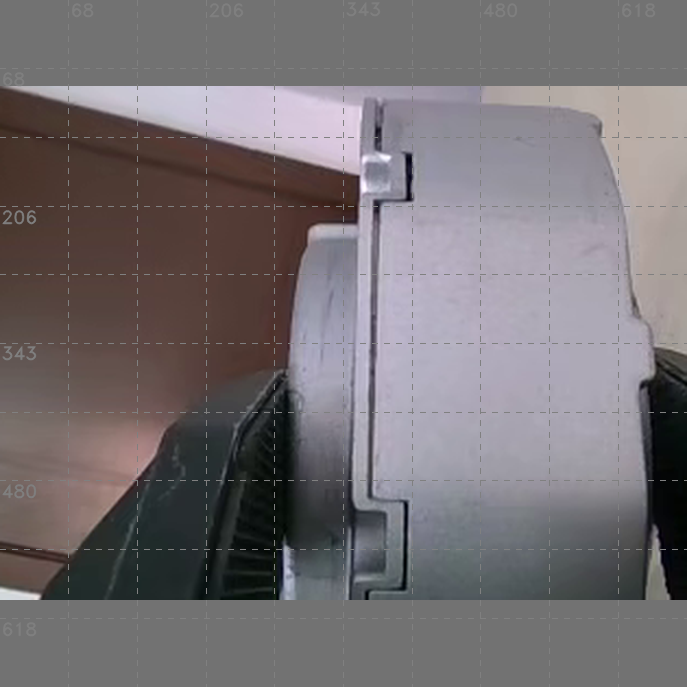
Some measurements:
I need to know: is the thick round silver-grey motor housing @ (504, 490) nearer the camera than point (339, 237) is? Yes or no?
Yes.
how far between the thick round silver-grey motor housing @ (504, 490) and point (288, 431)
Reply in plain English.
That's roughly 0.9 inches.
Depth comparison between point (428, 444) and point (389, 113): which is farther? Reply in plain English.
Point (389, 113) sits farther back.
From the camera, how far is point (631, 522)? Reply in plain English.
About 3.2 inches from the camera.
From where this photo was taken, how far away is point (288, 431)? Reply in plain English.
Roughly 3.6 inches from the viewpoint.
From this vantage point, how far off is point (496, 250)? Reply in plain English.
Its depth is about 3.6 inches.
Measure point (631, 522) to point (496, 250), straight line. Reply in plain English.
Looks like 1.2 inches.
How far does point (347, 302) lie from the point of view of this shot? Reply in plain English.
It's 3.9 inches away.
